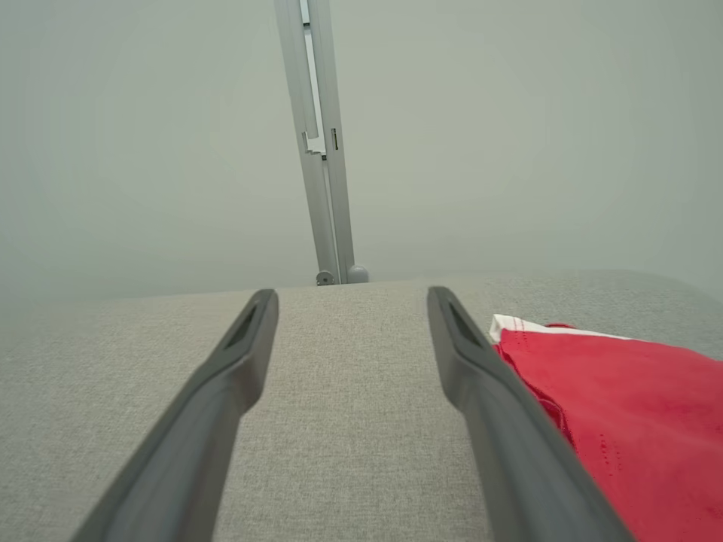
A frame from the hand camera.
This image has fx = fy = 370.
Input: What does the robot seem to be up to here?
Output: It seems to be handling cloth, perhaps getting ready to pick up or fold it, though it isn't touching it yet.
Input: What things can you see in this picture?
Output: There are two grey gripper fingers, a red and white cloth item, a grey fabric-like surface, a metal post and a pale wall.
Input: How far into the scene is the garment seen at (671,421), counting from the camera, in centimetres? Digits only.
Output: 17.7
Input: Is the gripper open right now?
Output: Yes, its two fingers are spread apart with nothing between them.
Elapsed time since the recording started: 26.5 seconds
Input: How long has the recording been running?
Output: It has been running for 26.5 seconds.
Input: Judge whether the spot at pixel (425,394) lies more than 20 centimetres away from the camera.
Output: Yep
